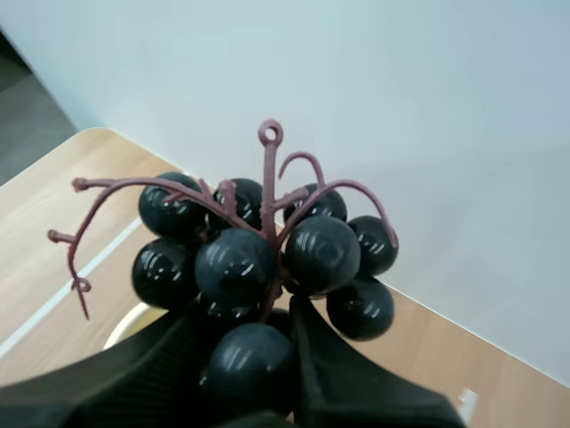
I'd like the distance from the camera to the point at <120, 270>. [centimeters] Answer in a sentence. The point at <120, 270> appears at a camera distance of 43.9 centimeters.
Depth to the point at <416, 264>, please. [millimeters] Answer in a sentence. The point at <416, 264> has a depth from the camera of 347 millimeters.
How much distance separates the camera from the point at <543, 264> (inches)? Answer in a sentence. The range from the camera to the point at <543, 264> is 9.9 inches.
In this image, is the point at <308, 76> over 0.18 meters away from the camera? yep
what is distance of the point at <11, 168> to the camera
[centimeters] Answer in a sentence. Along the camera's viewing axis, the point at <11, 168> is 204.7 centimeters out.
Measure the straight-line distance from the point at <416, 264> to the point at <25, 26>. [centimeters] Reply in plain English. Straight-line distance, the point at <416, 264> to the point at <25, 26>: 57.1 centimeters.
